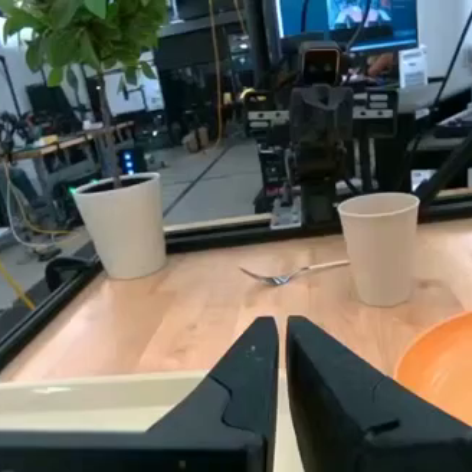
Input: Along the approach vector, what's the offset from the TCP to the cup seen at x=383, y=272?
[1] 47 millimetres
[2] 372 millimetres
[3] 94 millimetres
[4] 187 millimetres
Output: [2]
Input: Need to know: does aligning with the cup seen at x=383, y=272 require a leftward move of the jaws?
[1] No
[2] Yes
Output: [1]
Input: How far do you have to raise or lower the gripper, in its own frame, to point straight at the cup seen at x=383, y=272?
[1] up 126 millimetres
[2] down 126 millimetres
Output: [2]
